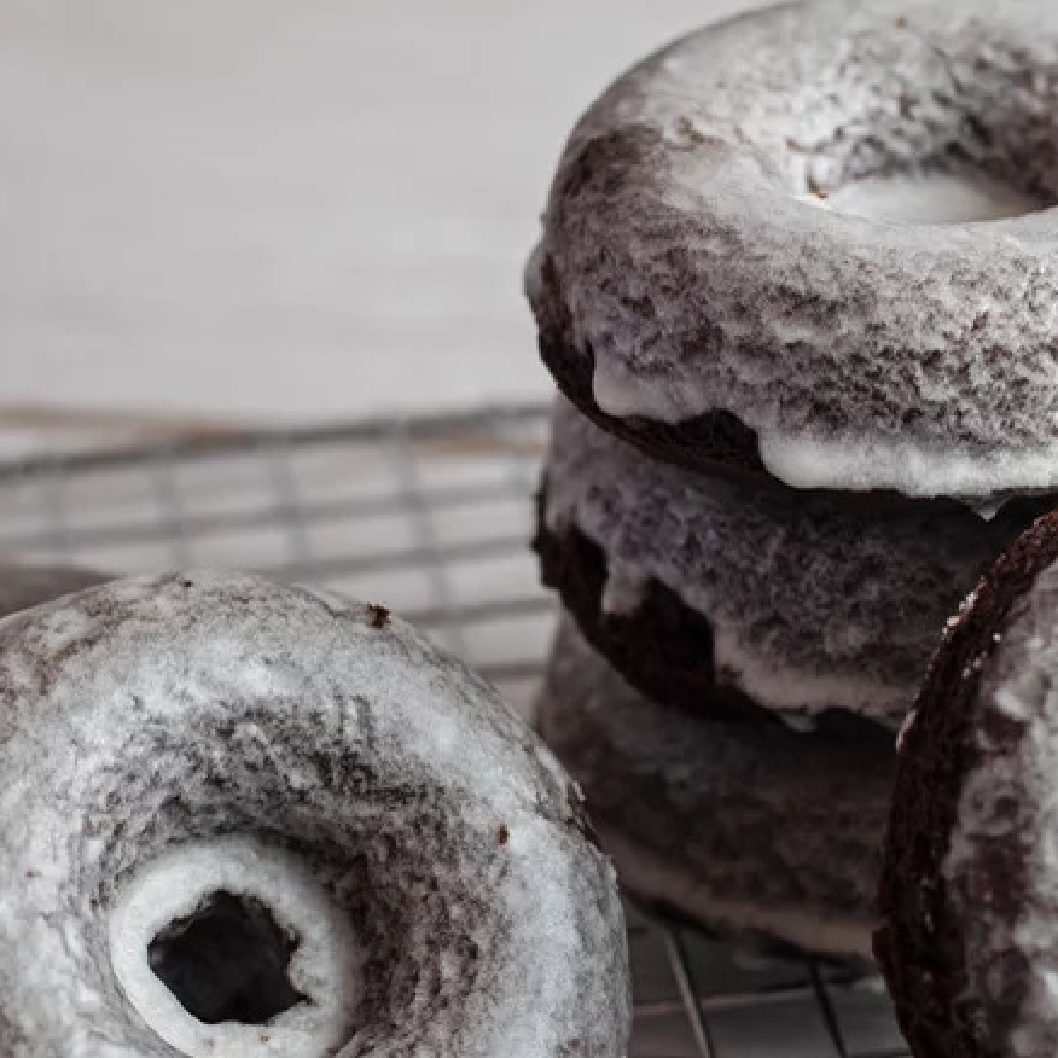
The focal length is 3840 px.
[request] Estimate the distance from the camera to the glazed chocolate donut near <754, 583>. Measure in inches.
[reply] 15.6 inches
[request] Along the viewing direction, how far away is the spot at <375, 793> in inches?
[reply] 14.6 inches
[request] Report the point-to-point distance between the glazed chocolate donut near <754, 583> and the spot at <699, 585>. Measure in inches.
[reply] 0.3 inches
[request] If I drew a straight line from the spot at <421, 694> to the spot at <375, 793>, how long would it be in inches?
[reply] 0.4 inches
